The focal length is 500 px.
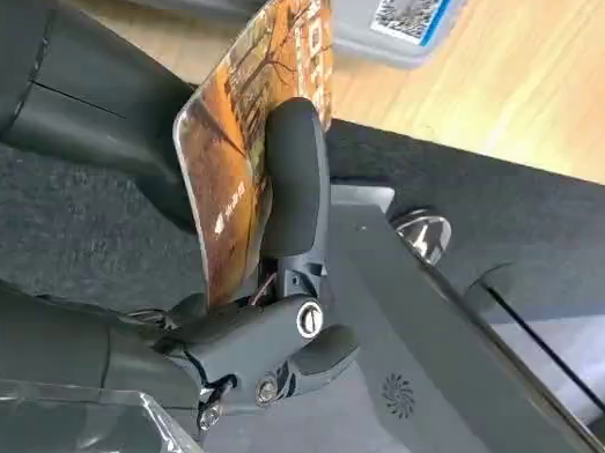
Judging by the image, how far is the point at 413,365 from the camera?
1.014m

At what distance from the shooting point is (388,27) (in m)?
0.150

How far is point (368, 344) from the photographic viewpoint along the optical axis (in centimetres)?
112.5

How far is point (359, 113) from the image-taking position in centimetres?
20.6

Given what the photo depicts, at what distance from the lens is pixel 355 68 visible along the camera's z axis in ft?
0.624
